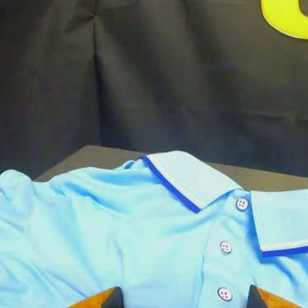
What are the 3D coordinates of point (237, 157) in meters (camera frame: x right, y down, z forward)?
(0.254, 0.006, 0.797)

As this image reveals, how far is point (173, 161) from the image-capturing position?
0.254m

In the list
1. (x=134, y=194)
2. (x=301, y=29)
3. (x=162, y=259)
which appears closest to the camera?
(x=162, y=259)

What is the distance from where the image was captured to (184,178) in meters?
0.230

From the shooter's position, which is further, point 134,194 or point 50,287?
point 134,194

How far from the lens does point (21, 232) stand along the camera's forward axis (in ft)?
0.615

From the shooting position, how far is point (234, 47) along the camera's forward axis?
2.270 feet

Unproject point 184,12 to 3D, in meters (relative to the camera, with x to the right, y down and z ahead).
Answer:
(0.068, -0.472, 0.681)

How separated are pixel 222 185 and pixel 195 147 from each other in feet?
2.009

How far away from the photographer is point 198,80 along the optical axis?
750 mm

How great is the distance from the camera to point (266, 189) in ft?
0.827

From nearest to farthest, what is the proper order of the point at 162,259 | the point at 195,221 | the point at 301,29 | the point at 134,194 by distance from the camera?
the point at 162,259, the point at 195,221, the point at 134,194, the point at 301,29

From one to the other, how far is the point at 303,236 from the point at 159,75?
0.695 meters

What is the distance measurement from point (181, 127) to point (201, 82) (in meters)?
0.165

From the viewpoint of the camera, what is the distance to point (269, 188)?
25.5cm

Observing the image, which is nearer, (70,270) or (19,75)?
(70,270)

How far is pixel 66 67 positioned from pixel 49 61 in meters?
0.057

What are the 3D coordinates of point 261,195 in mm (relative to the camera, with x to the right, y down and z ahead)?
(79, 34, 187)

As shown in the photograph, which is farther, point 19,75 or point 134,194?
point 19,75

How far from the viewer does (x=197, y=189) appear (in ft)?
0.702

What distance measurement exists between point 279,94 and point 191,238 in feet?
2.183

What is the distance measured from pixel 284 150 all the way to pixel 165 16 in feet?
1.882

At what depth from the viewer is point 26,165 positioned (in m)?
0.699
